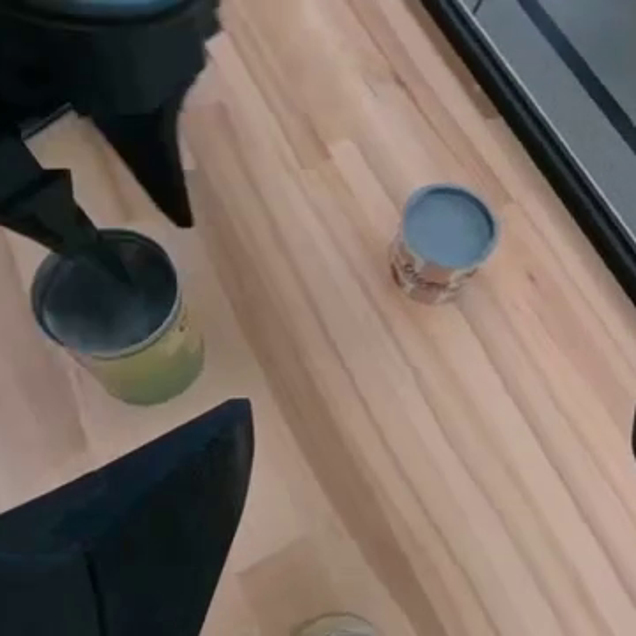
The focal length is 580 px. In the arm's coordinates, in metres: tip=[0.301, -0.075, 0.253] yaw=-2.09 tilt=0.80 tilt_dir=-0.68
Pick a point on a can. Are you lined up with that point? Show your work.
Can: at (117, 320)
Where the gripper would land if it went straight down: (346, 530)
Gap right in the image ≈ -0.120 m
Gap up in the image ≈ 0.086 m
Image right, in the arm's axes = (cos(yaw), sin(yaw)) = (cos(-2.09), sin(-2.09)) = (-0.496, -0.868)
Image up, in the arm's axes = (-sin(yaw), cos(yaw)) = (0.868, -0.496)
Move = gap right × image right + gap up × image up = -0.120 × (-0.496, -0.868) + 0.086 × (0.868, -0.496) = (0.134, 0.062) m
Goal = tip + move = (0.301, -0.075) + (0.134, 0.062) = (0.435, -0.013) m
Length of the move = √(0.134² + 0.062²) = 0.148 m
Lined up (within 0.02 m)? 0.148 ≥ 0.02, so no
